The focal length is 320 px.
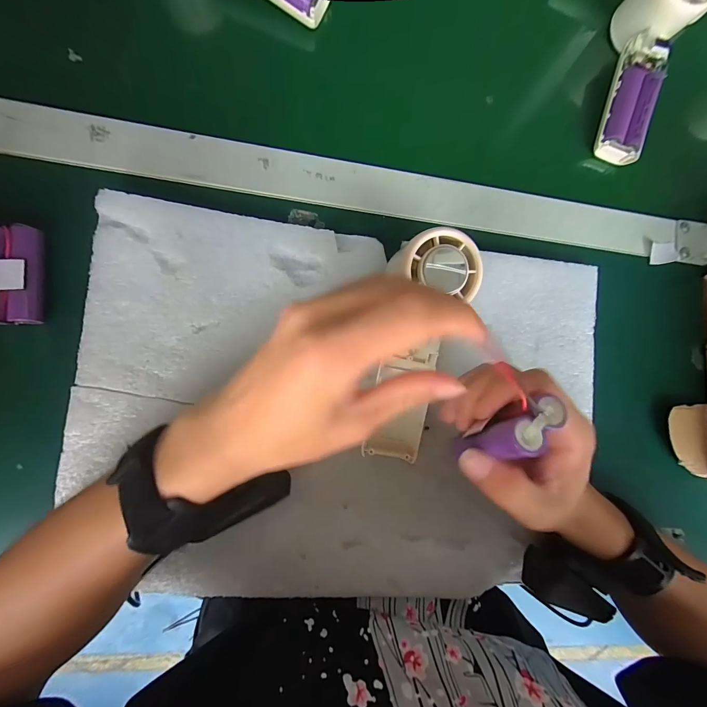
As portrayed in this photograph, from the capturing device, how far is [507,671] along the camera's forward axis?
20.1 cm

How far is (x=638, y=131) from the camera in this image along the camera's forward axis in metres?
0.288

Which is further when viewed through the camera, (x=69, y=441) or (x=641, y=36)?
(x=641, y=36)

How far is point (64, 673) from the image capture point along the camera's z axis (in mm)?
809

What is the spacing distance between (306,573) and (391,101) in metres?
0.713

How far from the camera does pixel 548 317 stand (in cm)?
27.5

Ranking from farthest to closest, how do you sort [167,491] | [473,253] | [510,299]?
[510,299]
[473,253]
[167,491]

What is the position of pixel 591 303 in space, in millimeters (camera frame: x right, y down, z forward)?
(207, -44, 277)

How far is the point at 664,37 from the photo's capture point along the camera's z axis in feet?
0.944

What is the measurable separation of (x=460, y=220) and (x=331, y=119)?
46.0 centimetres

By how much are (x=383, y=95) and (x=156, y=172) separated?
0.501 m

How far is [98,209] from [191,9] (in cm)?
23.7

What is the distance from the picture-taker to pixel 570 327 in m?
0.275

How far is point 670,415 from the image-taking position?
284 mm

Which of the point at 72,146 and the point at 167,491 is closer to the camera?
the point at 167,491

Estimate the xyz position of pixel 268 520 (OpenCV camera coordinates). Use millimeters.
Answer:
(-62, 122, 234)

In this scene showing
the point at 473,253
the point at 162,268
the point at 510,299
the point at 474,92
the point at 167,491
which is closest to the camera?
the point at 167,491

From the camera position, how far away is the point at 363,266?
25.6 centimetres

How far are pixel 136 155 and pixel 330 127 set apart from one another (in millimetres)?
460

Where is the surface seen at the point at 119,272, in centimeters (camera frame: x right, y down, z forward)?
(-16.8, -5.8, 23.1)

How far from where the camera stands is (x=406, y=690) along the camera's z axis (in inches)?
8.35

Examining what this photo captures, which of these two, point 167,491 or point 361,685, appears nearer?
point 167,491

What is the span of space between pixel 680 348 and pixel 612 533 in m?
0.210
